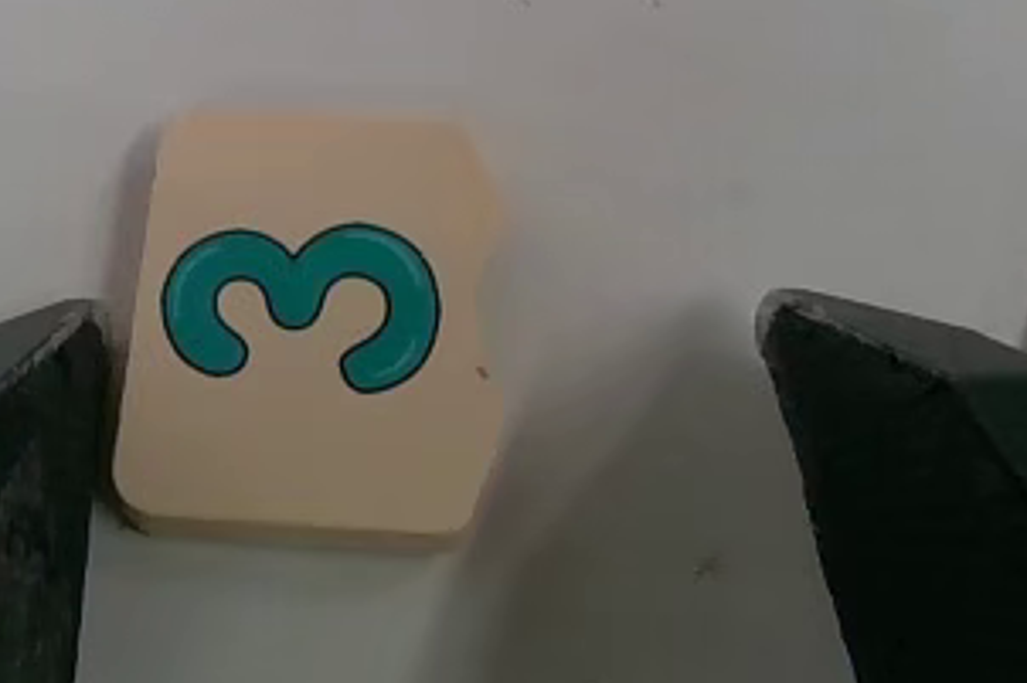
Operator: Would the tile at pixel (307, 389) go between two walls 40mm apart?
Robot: yes
